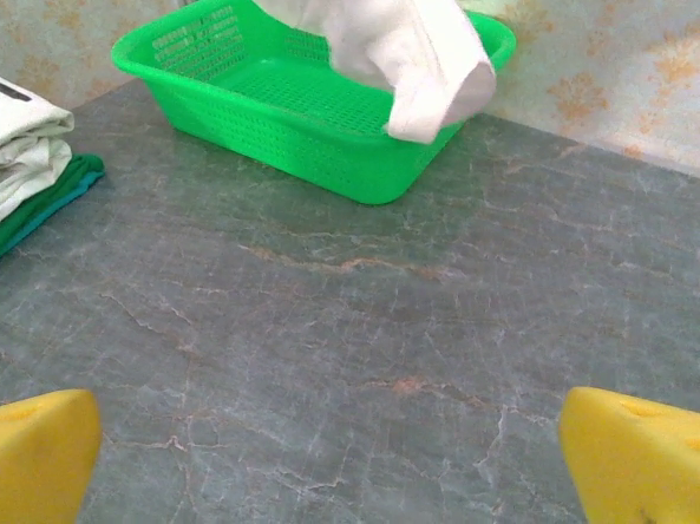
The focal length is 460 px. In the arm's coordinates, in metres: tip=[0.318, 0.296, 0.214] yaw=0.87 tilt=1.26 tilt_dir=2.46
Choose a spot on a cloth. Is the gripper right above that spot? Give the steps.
Cloth: at (84, 169)
Spot straight below the gripper: below the picture
Offset right in the picture: about -0.253 m
Offset up in the picture: about 0.335 m
Picture right, in the arm's axes = (cos(yaw), sin(yaw)) = (cos(0.87), sin(0.87)) = (0.645, 0.764)
Picture up, in the arm's axes = (-sin(yaw), cos(yaw)) = (-0.764, 0.645)
Move = offset right * picture right + offset up * picture up = -0.253 * (0.645, 0.764) + 0.335 * (-0.764, 0.645) = (-0.419, 0.023) m
New position = tip + move = (0.318, 0.296) + (-0.419, 0.023) = (-0.101, 0.319) m
Length of the move = sqrt((-0.419)^2 + 0.023^2) = 0.420 m
Lined up (within 0.02 m)? 0.420 >= 0.02, so no
